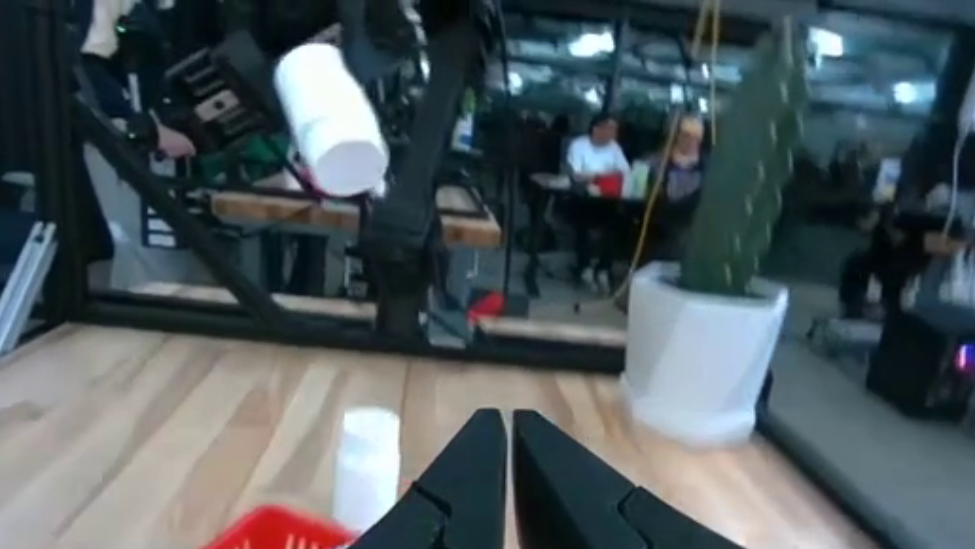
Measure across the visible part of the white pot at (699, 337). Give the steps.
Real size ~ 12.7 cm
Edges: (627, 344), (766, 370)
Size in the image = sqrt((766 - 627)**2 + (370 - 344)**2) = 141 px
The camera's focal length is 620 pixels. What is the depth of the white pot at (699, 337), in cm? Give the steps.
Distance = focal length * real size / size in the image = 620 * 12.7 / 141 = 55.8 cm
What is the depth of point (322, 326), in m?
0.69
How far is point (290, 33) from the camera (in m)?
0.36
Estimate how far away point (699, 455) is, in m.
0.55
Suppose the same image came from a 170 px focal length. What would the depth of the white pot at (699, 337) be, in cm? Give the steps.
Distance = focal length * real size / size in the image = 170 * 12.7 / 141 = 15.3 cm
